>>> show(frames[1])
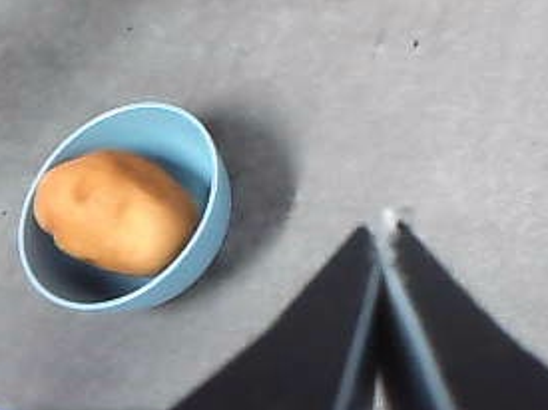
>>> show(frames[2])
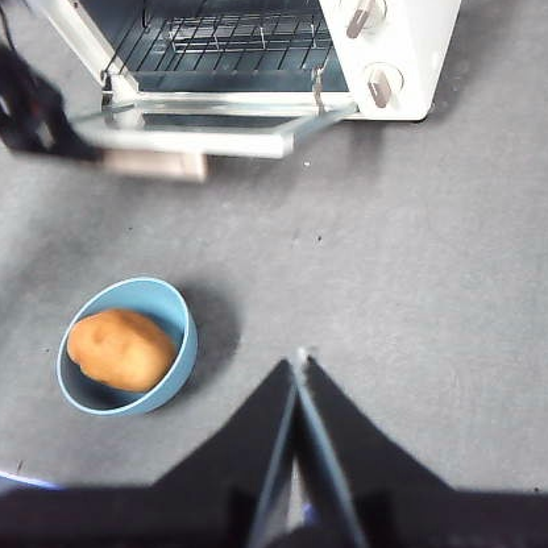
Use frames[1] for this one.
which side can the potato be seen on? left
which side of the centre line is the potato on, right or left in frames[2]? left
